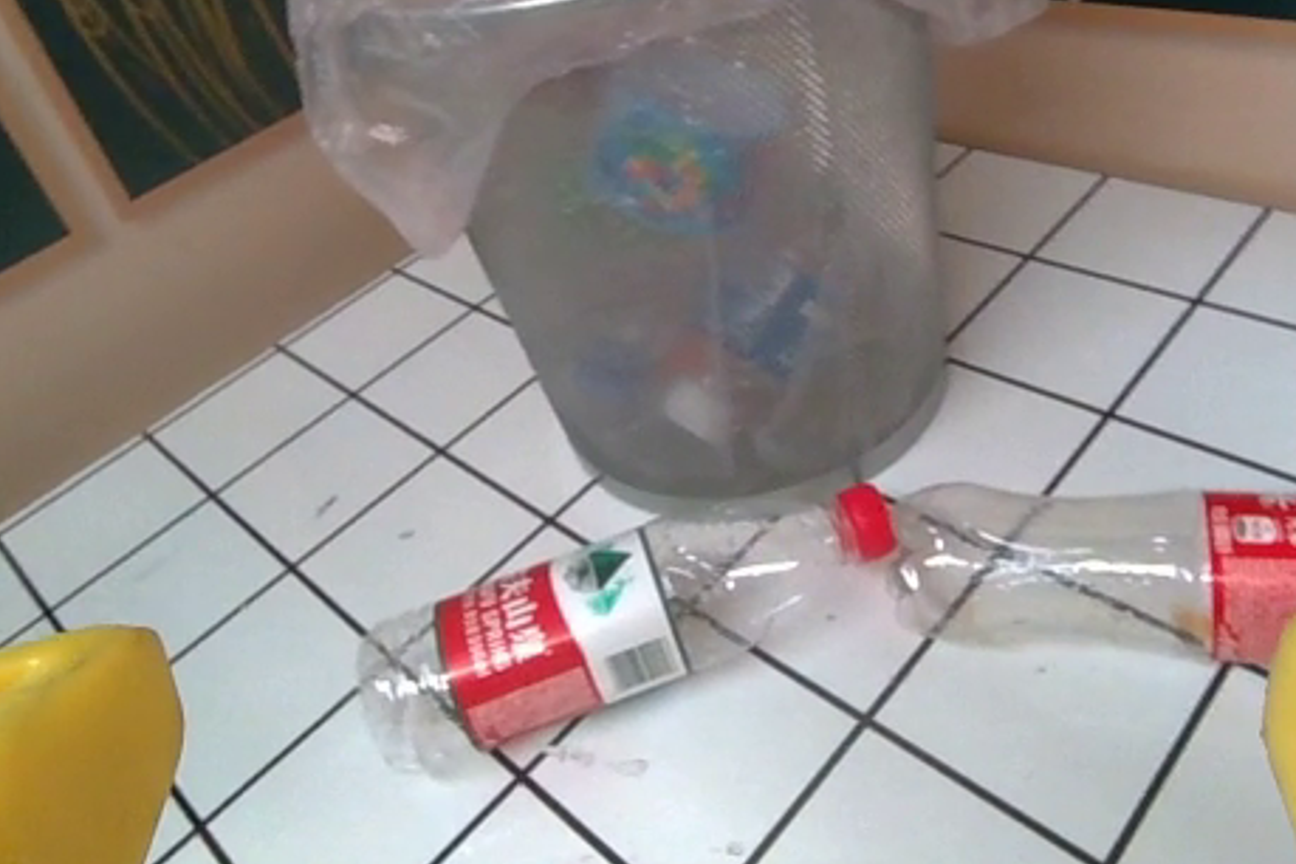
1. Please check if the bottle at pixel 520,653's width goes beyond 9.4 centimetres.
No
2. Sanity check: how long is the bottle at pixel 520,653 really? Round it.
Around 23 centimetres long.
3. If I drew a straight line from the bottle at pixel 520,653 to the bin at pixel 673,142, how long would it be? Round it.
Close to 20 centimetres.
